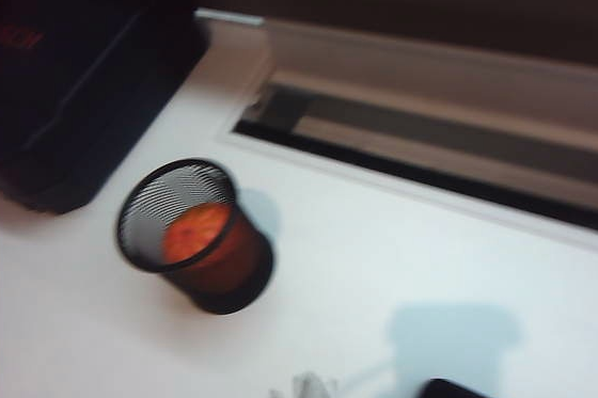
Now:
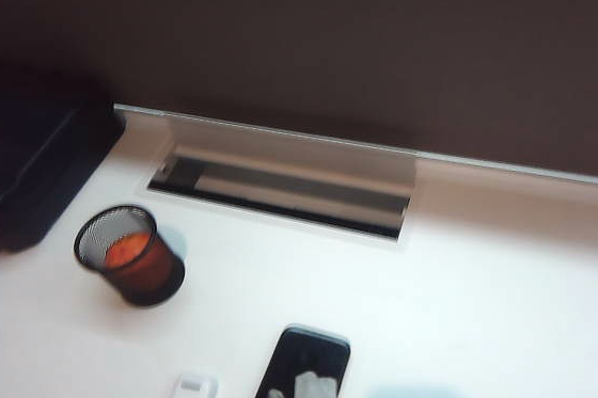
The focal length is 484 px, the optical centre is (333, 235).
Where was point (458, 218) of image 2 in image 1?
out of view
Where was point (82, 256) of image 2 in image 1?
[128, 241]
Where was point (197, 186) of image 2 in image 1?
[297, 129]
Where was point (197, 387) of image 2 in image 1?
out of view
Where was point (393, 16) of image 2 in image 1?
out of view
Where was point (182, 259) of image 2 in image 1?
[270, 242]
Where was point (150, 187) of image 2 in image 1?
[235, 130]
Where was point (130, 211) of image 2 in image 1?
[202, 170]
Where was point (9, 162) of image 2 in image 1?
[49, 91]
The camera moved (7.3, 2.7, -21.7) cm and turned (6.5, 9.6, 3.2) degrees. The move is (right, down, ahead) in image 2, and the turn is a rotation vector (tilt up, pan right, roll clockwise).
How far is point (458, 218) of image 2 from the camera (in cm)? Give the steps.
Same point in image 1: out of view, so can't triangulate
Depth by eye ~ 61.4 cm
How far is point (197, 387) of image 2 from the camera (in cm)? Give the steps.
Same point in image 1: out of view, so can't triangulate
Depth by eye ~ 51.6 cm
